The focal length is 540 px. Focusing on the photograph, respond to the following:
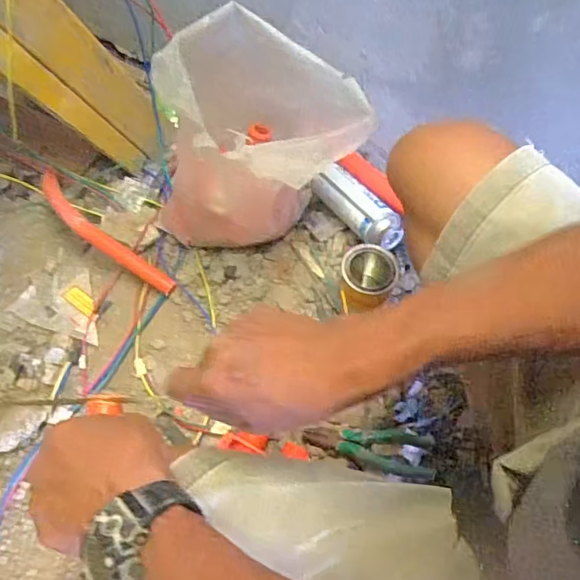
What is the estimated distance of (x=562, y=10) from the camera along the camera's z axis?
57.4 cm

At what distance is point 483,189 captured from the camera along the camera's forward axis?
1.553ft

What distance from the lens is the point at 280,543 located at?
376 mm

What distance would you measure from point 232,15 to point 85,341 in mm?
507

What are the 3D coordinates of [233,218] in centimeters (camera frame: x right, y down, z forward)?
(-8.5, -10.8, 80.9)

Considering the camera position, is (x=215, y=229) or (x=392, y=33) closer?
(x=392, y=33)

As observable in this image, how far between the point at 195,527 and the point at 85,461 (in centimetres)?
11.4

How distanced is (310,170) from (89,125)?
0.428 meters

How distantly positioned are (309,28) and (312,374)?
601mm

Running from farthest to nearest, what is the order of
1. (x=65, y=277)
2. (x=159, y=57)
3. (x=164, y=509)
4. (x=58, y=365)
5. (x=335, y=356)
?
(x=65, y=277) → (x=58, y=365) → (x=159, y=57) → (x=335, y=356) → (x=164, y=509)

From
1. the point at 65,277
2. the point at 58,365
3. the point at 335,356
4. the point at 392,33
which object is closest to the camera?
the point at 335,356

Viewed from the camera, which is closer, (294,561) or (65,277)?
(294,561)

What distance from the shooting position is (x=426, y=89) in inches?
28.90

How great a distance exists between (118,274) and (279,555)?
2.044 ft

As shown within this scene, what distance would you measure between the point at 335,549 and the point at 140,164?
809 mm

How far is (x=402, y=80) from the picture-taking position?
746 millimetres

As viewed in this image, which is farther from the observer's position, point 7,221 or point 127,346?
point 7,221

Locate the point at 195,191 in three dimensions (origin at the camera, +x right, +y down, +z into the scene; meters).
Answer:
(-0.135, -0.141, 0.762)

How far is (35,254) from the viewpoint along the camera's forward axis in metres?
0.917

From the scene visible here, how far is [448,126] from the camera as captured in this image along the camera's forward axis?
0.527m

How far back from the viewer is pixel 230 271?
0.898 metres

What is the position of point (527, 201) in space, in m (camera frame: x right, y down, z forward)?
(0.210, -0.079, 0.470)

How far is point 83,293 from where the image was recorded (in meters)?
0.855
